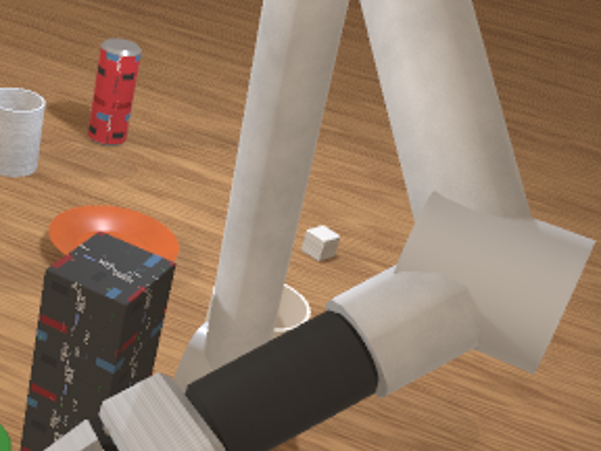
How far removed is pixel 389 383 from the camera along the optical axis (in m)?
0.474

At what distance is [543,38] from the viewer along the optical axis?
231.6 centimetres

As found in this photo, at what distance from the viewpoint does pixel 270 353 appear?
469 mm

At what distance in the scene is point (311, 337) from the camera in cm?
47.2

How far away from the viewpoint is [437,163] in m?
0.502
